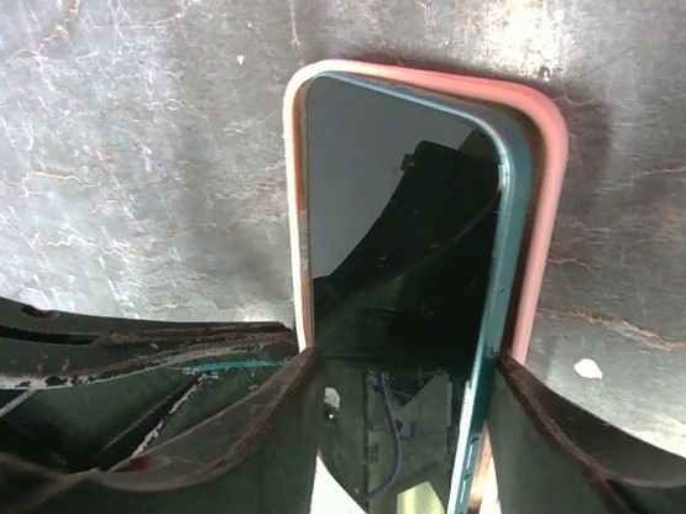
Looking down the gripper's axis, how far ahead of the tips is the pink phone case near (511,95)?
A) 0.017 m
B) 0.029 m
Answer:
B
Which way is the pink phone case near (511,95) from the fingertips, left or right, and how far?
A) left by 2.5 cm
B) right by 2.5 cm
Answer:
B
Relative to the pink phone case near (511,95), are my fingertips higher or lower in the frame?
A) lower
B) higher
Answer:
A
